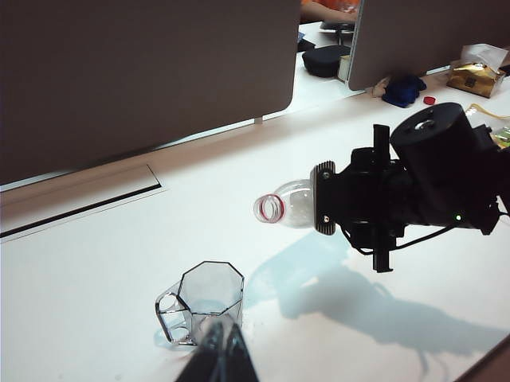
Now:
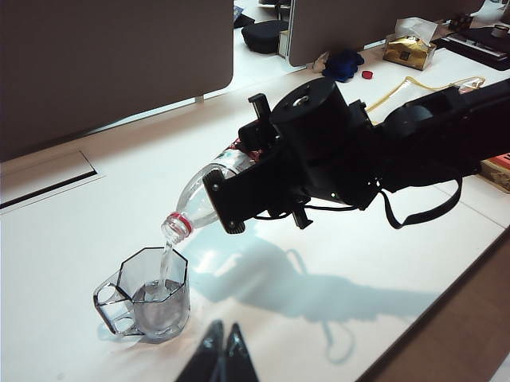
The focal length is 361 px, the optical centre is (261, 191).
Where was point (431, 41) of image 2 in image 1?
[500, 68]
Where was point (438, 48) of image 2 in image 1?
[507, 76]
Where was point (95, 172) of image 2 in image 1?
[159, 185]
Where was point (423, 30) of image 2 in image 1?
[492, 57]
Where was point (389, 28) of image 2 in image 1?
[454, 53]
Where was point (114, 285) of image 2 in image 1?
[175, 294]
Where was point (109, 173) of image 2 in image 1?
[173, 187]
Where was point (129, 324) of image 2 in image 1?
[184, 333]
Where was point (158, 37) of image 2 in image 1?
[226, 62]
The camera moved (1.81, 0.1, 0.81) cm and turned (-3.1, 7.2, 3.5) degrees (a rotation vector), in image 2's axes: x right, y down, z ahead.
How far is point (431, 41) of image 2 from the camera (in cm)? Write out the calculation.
Same point in image 1: (500, 68)
Lens distortion: small
With the camera's turn undone = (500, 68) rotated by (3.1, -7.2, -3.5) degrees = (436, 43)
Disparity in x = 436 - 431 = 5 px, too small to triangulate
Depth ≈ 135.0 cm
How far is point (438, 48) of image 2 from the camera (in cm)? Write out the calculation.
Same point in image 1: (507, 76)
Lens distortion: small
With the camera's turn undone = (507, 76) rotated by (3.1, -7.2, -3.5) degrees = (442, 50)
Disparity in x = 442 - 438 = 4 px, too small to triangulate
Depth ≈ 133.1 cm
